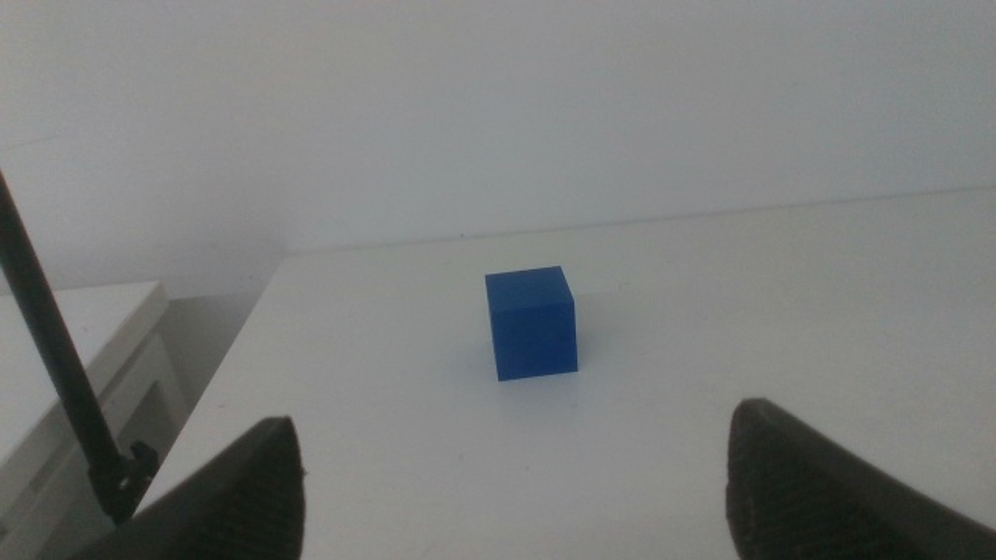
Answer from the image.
### Along the direction of approach, how far does the blue cube at pixel (531, 301) lie ahead of the tips?
28.5 centimeters

### Along the direction of approach, how far does the thin black rod at pixel (28, 287) lie ahead of the tips?
26.0 centimeters

### Would the gripper have to move left or right to meet the thin black rod at pixel (28, 287)?
left

### Find the left/right offset of the blue cube at pixel (531, 301) relative to the tips of the gripper.
right by 1.7 centimeters

